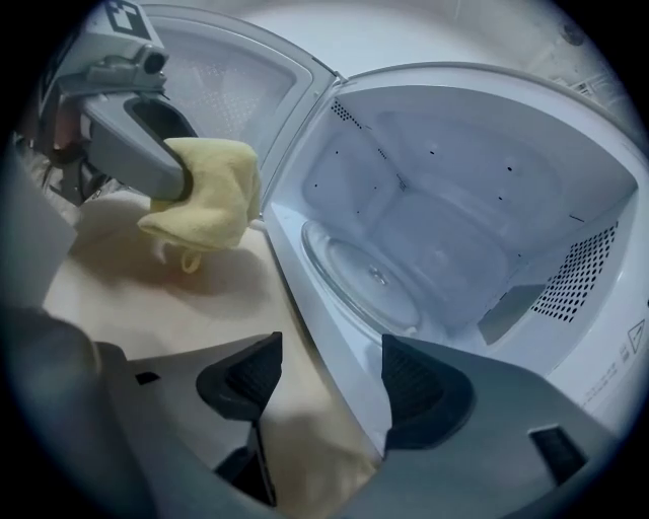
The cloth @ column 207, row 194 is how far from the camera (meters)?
0.067 meters, roughly.

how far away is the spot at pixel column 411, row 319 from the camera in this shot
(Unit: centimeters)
Somewhere near 16.9 centimeters.

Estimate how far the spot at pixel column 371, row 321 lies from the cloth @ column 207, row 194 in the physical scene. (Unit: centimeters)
Roughly 14.2 centimeters in a straight line.

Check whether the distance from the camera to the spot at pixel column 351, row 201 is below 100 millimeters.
no

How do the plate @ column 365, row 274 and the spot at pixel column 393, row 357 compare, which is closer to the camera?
Closer: the spot at pixel column 393, row 357

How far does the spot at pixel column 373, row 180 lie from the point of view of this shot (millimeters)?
It's 289 millimeters away.

